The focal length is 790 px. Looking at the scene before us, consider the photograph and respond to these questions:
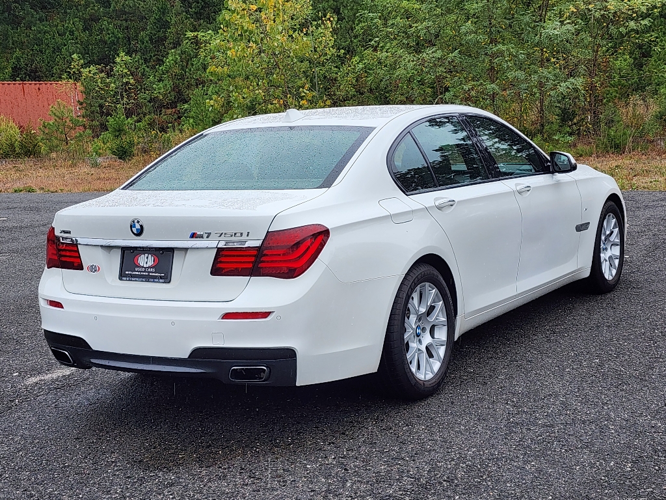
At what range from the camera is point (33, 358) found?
5184 mm

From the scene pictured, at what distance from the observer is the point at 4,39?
1702 inches

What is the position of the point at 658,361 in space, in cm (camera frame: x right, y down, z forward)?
(191, 65, 465)

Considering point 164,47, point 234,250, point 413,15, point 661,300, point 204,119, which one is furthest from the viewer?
point 164,47

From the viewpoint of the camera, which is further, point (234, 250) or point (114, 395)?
point (114, 395)

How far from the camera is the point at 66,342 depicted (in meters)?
3.81

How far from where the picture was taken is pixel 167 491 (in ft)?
10.5

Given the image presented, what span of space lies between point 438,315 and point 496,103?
52.7 ft

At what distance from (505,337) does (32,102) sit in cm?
3336

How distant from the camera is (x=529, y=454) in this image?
11.2ft

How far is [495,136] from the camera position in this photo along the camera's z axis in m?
5.30

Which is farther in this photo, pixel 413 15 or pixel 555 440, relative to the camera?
pixel 413 15

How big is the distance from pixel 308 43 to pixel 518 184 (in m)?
15.7

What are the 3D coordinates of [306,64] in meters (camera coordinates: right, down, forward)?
(-0.70, -4.78, 20.45)

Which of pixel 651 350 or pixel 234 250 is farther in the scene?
pixel 651 350

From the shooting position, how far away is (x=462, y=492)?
3088 mm

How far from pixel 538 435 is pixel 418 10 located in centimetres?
1795

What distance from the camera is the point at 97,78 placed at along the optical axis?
101 ft

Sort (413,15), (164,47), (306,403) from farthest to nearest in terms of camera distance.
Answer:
(164,47)
(413,15)
(306,403)

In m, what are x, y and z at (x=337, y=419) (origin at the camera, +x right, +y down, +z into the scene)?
(0.02, 0.84, 3.95)

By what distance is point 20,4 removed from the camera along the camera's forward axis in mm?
46531

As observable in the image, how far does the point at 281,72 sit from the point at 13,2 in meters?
32.8

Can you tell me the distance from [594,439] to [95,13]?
4525 cm
